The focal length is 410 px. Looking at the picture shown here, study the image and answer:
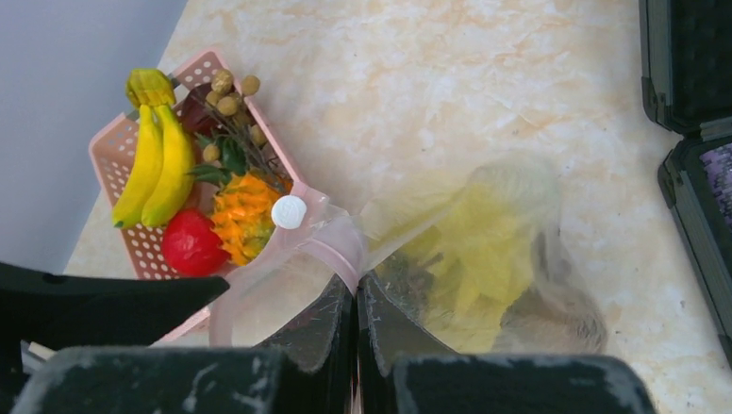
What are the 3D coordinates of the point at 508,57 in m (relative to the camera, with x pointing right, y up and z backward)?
(0.165, 0.172, -0.471)

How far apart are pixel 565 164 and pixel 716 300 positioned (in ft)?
0.563

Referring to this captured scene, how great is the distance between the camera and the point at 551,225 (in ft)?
1.302

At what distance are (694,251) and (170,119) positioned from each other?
22.15 inches

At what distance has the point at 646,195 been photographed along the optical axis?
0.388 m

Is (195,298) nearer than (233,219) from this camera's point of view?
Yes

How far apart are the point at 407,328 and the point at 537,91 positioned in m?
0.431

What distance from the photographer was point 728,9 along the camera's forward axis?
324mm

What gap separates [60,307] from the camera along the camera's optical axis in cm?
17.8

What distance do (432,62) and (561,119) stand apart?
6.50 inches

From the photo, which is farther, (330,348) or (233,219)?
(233,219)

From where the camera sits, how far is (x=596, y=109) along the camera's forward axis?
425 mm

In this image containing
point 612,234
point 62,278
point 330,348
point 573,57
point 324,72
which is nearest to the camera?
point 330,348

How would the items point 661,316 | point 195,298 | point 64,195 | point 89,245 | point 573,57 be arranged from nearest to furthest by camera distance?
point 195,298
point 661,316
point 573,57
point 89,245
point 64,195

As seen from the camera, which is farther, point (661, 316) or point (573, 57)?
point (573, 57)

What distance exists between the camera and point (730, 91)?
341 mm

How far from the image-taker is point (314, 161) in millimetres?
507

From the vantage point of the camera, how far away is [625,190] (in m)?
0.395

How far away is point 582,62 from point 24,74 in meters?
0.693

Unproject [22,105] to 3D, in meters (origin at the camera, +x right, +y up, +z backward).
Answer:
(-0.459, 0.136, -0.542)

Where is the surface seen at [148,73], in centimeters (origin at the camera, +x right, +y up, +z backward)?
(-25.1, 15.4, -47.1)

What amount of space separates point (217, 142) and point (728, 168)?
478 mm

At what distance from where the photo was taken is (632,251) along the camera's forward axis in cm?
37.8
